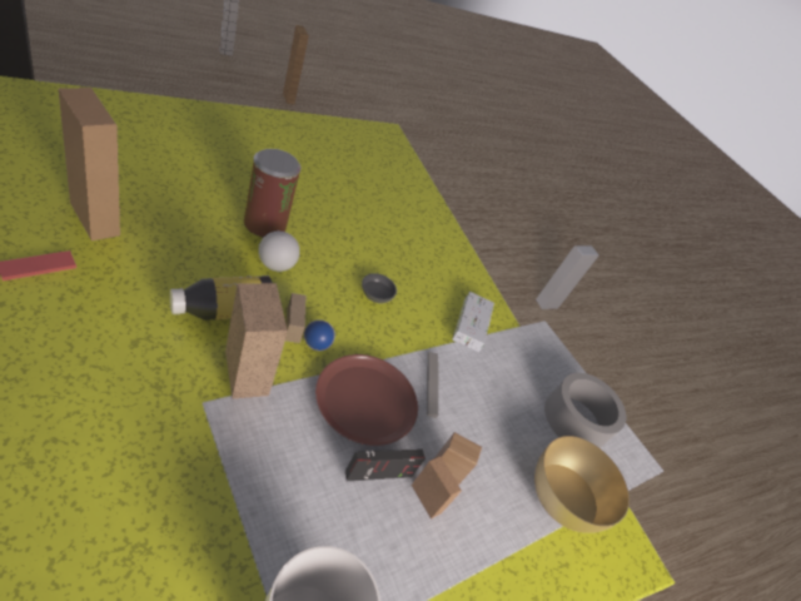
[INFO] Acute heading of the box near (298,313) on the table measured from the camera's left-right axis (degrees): 85
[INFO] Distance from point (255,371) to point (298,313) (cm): 13
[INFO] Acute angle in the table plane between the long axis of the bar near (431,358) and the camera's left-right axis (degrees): 87
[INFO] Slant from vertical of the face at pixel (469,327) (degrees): 90
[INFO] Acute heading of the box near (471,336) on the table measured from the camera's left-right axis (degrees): 73
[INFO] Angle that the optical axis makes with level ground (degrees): 42
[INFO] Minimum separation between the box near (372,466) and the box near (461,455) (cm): 2
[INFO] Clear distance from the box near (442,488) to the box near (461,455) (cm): 1
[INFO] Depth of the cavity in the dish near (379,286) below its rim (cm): 1
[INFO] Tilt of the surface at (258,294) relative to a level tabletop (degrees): 0
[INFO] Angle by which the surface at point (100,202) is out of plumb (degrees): 0
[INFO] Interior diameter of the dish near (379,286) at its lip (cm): 5
